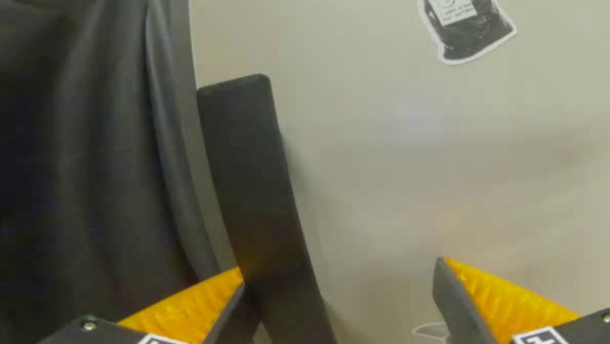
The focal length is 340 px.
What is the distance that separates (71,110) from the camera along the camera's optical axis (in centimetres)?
62.6

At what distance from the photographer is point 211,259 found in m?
0.847

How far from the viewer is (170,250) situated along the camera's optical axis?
0.820m

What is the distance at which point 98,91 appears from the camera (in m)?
0.695

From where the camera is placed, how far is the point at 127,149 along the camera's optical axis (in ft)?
2.510

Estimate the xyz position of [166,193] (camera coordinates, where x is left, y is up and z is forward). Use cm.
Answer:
(37.3, -7.4, 85.2)

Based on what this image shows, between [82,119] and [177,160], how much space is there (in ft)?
0.919

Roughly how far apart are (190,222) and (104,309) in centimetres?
36.3

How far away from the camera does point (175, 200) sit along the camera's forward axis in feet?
2.785

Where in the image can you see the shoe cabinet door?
[468,162]

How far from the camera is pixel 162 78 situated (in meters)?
0.815

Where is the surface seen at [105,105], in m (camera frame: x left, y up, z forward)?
(0.502, 0.168, 0.712)

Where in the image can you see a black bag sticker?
(463,15)

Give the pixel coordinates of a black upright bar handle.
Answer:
(262, 213)

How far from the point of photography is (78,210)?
62.2cm
